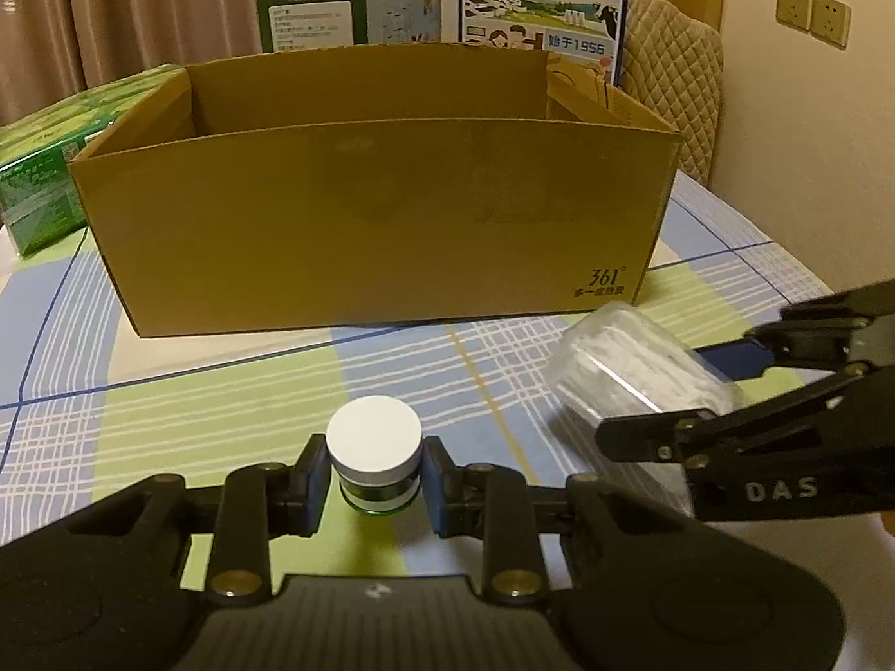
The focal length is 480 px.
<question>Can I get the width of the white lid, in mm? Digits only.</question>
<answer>29</answer>
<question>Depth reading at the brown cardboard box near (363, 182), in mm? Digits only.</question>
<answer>225</answer>
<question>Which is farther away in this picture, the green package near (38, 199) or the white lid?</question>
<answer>green package</answer>
